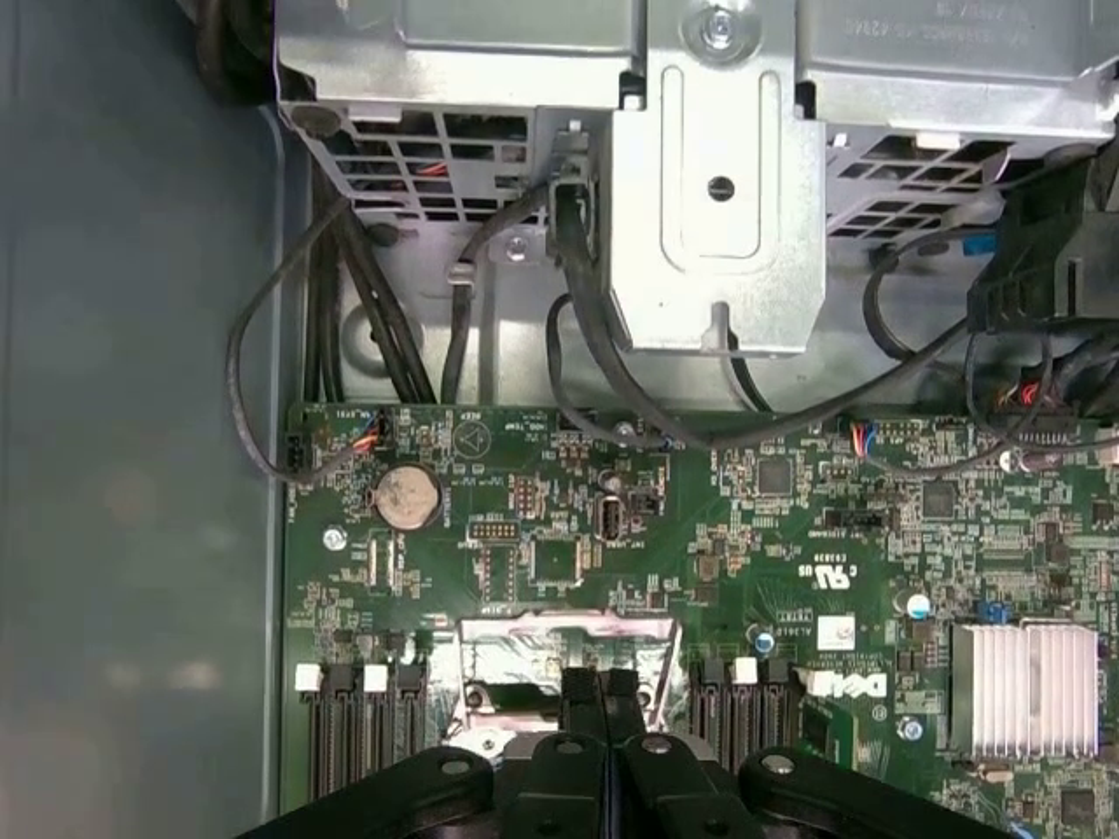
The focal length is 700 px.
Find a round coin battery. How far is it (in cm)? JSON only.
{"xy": [406, 495], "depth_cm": 22.2}
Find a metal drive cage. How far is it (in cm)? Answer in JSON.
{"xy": [717, 194], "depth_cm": 15.4}
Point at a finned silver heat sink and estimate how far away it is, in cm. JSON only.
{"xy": [1027, 687], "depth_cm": 22.9}
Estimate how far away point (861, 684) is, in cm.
23.5
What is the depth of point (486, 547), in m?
0.229
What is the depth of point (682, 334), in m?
0.151
